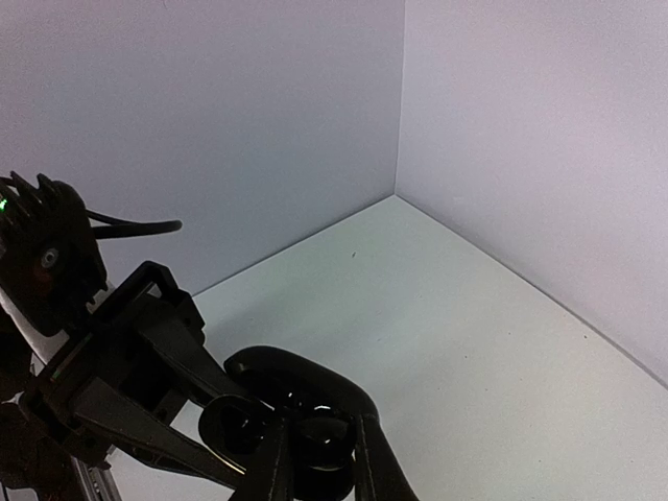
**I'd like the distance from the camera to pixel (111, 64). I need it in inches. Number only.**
12.7

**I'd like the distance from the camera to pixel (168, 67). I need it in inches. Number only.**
14.6

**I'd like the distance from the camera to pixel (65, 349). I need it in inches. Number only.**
5.0

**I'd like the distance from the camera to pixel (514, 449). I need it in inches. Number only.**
14.4

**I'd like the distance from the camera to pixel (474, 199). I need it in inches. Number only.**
24.7

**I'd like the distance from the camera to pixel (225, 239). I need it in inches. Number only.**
22.4

